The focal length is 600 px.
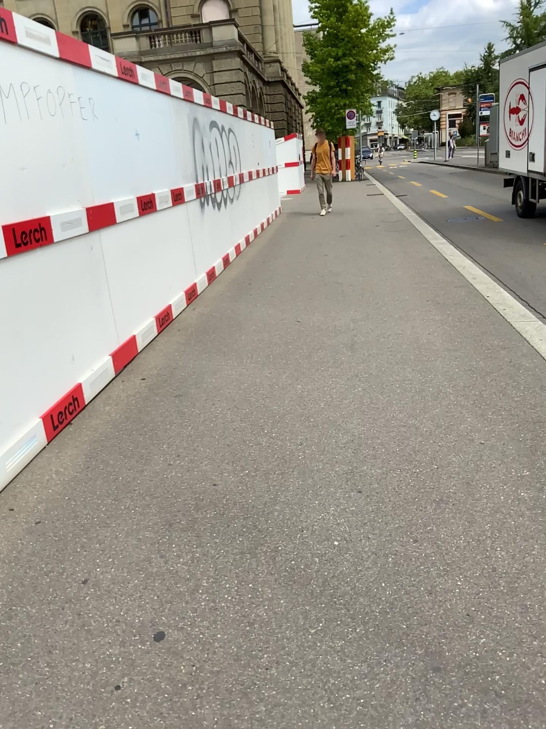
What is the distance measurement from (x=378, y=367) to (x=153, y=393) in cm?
146

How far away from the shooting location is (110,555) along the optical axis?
2.24m

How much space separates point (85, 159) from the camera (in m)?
3.88

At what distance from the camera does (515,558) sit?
6.93 feet

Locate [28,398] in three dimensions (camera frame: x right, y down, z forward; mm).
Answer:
(-1263, 187, 3105)

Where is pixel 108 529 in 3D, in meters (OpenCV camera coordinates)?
(-0.66, 0.66, 2.40)

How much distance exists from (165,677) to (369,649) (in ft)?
1.94

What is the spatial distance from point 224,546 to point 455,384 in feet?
6.45

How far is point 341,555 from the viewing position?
2.17m

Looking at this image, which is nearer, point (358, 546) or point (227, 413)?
point (358, 546)

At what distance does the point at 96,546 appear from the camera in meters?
2.30

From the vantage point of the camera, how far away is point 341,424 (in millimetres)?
3199

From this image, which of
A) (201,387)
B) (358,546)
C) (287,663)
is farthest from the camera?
(201,387)

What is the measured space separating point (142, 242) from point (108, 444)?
90.5 inches

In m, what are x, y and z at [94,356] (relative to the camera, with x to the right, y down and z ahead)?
(-1.16, -0.04, 3.90)

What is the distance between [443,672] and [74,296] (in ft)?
9.45

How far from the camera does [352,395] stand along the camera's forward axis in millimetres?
3559

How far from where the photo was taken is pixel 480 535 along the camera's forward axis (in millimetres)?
2238

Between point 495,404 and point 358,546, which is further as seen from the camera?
point 495,404

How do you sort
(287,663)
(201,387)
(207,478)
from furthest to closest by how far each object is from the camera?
1. (201,387)
2. (207,478)
3. (287,663)

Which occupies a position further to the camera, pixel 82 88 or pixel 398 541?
pixel 82 88

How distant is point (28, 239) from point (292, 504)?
6.35 ft

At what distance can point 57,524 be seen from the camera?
2.45 metres
